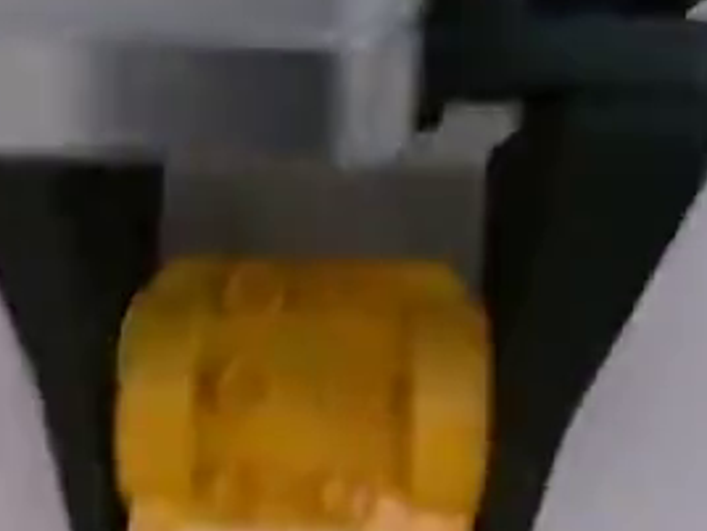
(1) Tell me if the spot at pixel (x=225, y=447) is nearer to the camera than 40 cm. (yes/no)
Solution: yes
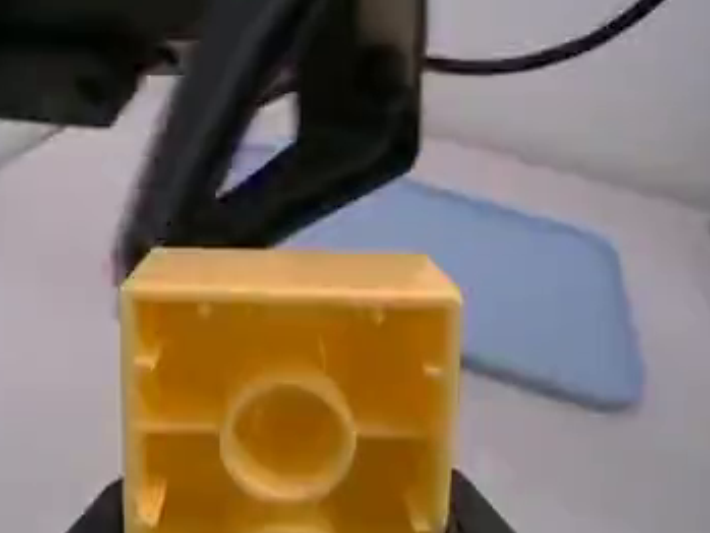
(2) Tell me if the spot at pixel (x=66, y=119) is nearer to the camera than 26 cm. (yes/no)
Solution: yes
